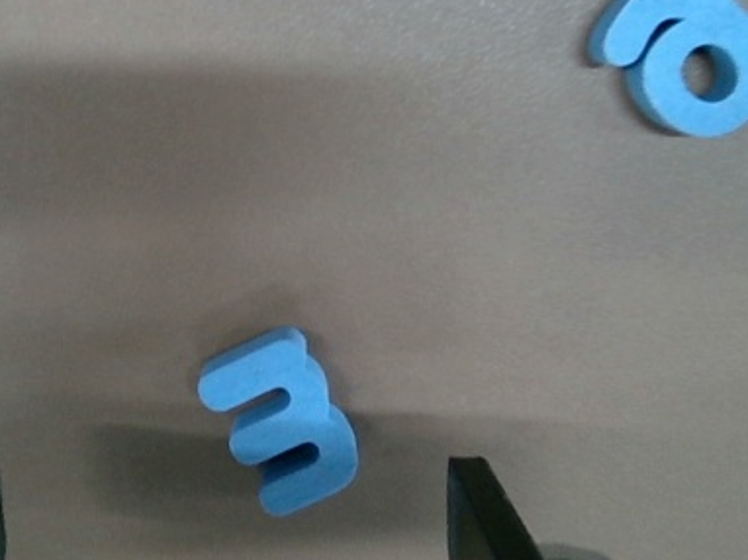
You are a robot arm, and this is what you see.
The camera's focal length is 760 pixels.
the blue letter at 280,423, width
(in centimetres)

Best guess: 2.4 centimetres.

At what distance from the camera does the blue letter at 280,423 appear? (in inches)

Its depth is about 6.2 inches.

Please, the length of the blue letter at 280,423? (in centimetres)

Around 3.7 centimetres, longest side.

